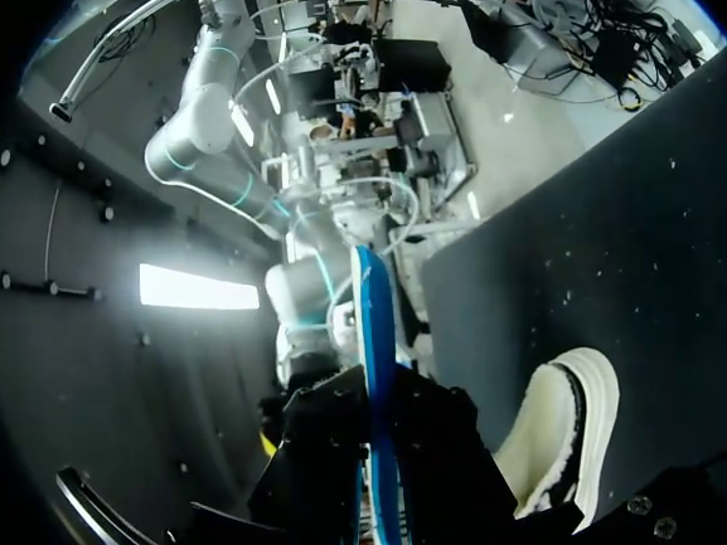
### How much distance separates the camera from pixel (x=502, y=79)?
approximately 101.0 centimeters

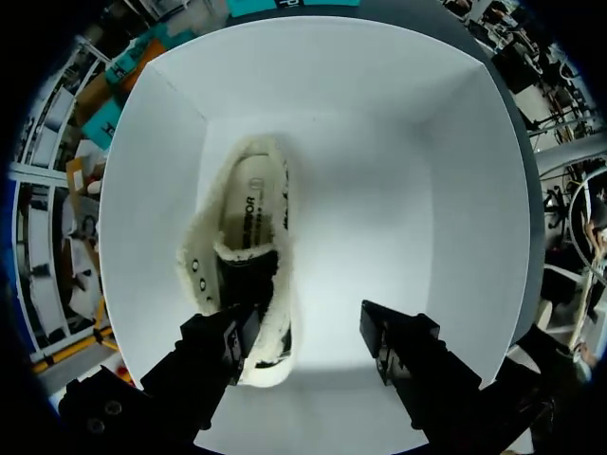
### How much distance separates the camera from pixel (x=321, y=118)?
approximately 21.1 centimeters

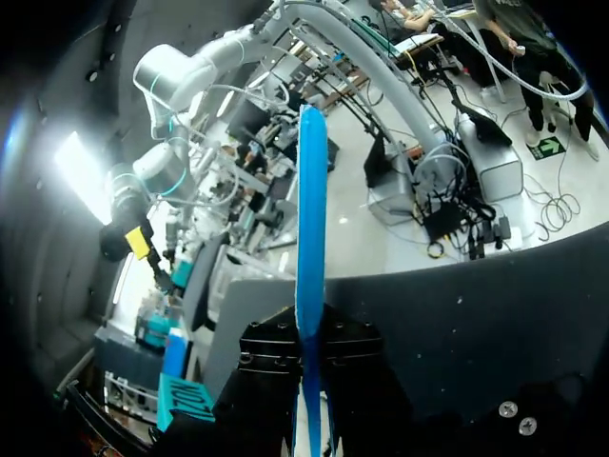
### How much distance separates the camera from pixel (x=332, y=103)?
approximately 93.2 centimeters

